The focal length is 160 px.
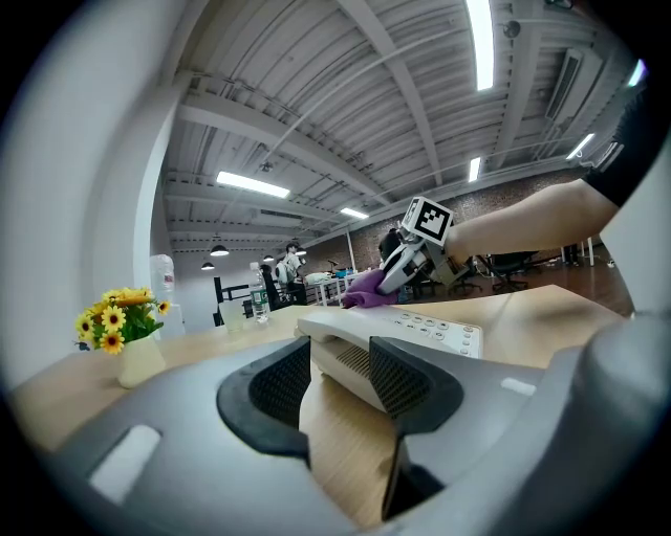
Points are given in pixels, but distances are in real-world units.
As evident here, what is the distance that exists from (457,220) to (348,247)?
345.3cm

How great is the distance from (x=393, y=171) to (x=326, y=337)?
13.607ft

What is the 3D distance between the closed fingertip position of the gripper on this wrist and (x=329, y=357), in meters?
0.056

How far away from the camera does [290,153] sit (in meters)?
2.010

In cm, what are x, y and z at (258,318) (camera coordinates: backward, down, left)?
(-55.3, 20.5, 29.9)

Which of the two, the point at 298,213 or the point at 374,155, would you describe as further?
the point at 298,213

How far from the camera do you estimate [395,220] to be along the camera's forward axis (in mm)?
4786

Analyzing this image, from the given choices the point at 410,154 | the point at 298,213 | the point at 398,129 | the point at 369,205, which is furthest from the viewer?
the point at 369,205

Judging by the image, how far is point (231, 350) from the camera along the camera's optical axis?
30.2cm

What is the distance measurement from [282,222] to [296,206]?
100.6 centimetres

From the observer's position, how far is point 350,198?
4260 millimetres

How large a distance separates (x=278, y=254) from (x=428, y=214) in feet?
19.034

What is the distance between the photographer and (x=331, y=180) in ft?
11.025

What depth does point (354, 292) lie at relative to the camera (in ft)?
0.956

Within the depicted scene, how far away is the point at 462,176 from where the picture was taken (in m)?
3.437

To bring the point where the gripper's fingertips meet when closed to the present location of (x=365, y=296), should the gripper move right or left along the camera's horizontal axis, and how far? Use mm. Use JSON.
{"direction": "right", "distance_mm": 43}

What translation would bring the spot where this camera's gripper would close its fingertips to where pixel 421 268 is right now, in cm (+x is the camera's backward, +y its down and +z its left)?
(-15.9, -4.8, -14.8)

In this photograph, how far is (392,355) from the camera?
6.9 centimetres

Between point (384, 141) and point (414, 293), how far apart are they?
312.6 cm

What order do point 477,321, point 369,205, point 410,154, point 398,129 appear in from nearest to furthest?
point 477,321 → point 398,129 → point 410,154 → point 369,205

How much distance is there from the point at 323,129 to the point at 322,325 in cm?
291.4

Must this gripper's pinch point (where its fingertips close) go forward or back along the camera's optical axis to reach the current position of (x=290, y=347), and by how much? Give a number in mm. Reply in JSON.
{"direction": "back", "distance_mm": 30}

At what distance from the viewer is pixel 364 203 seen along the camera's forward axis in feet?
15.188

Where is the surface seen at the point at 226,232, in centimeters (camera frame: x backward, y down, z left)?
(-424.8, -100.6, 336.9)

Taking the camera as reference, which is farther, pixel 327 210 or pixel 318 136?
pixel 327 210

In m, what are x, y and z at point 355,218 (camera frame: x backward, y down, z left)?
(-5.334, -1.647, -0.671)
